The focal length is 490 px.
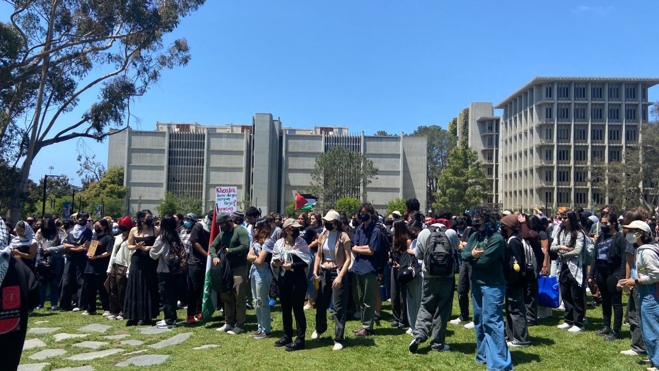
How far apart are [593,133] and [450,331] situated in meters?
79.9

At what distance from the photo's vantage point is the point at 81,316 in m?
9.69

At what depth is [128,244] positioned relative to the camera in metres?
8.64

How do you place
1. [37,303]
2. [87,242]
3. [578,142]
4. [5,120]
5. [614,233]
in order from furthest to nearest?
[578,142] → [5,120] → [87,242] → [614,233] → [37,303]

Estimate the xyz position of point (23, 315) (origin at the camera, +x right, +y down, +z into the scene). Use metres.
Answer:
(-2.43, 1.03, 3.87)

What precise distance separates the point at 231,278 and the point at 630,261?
19.0 feet

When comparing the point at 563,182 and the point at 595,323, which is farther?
the point at 563,182

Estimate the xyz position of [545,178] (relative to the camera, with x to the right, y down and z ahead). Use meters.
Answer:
(34.18, -1.13, 77.19)

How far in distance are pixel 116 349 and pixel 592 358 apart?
6.63 m

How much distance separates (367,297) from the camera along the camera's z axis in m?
7.35

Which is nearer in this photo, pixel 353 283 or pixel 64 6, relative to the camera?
pixel 353 283

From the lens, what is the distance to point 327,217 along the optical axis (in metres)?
7.33

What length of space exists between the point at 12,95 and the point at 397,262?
21835 millimetres

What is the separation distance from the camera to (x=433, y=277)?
21.1ft

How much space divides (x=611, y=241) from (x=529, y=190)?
78.0 m

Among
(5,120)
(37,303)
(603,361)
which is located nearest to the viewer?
(37,303)

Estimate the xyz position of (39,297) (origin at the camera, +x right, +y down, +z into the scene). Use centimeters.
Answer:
(-244, 94, 411)

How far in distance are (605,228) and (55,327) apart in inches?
372

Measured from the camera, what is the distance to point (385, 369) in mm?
5922

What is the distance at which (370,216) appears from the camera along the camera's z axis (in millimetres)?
8172

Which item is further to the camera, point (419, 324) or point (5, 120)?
point (5, 120)

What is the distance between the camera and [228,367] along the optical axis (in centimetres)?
615

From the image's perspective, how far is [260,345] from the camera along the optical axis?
7266 mm
